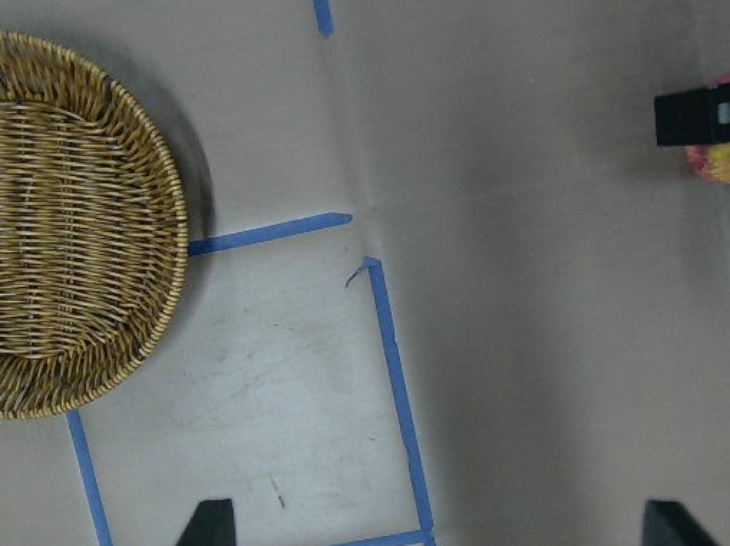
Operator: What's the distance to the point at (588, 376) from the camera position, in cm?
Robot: Roughly 46.3 centimeters
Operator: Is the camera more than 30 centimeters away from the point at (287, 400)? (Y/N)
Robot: Y
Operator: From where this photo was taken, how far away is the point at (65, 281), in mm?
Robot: Roughly 471 millimeters
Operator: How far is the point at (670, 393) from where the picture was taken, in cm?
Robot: Roughly 46.2 centimeters
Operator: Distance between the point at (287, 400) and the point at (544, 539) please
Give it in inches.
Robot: Roughly 8.4 inches
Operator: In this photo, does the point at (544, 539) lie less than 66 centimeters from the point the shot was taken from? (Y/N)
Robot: Y
